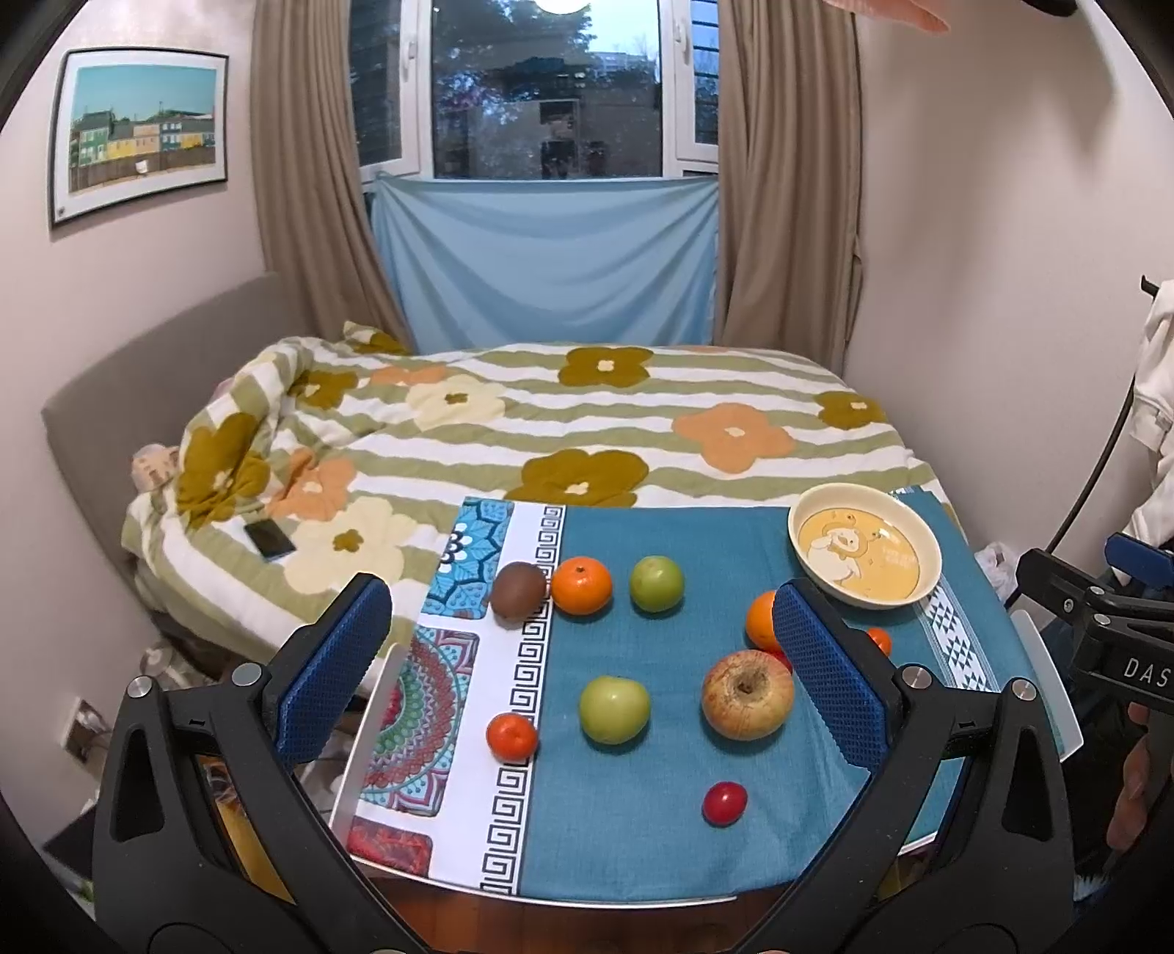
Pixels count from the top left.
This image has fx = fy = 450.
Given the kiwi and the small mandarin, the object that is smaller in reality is the small mandarin.
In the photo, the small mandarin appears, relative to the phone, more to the right.
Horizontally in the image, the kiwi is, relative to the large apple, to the left.
